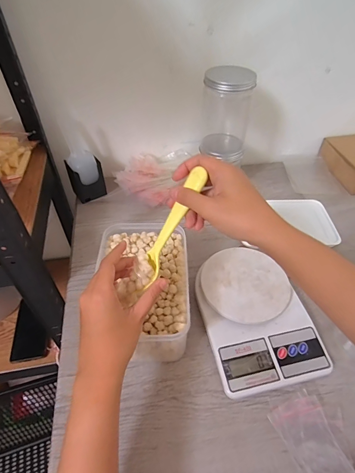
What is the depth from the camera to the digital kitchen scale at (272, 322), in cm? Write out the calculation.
Edges: (239, 246), (281, 387)
Physical span across the view: about 22.1 cm
Span in the image = sqrt((281 - 239)^2 + (387 - 246)^2) = 147 px
Focal length: about 300 px
Depth = focal length * physical span / span in the image = 300 * 22.1 / 147 = 45.1 cm
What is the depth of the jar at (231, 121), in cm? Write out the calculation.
Edges: (233, 65), (215, 158)
Physical span across the view: about 18.0 cm
Span in the image = sqrt((233 - 215)^2 + (158 - 65)^2) = 95 px
Depth = focal length * physical span / span in the image = 300 * 18.0 / 95 = 56.8 cm
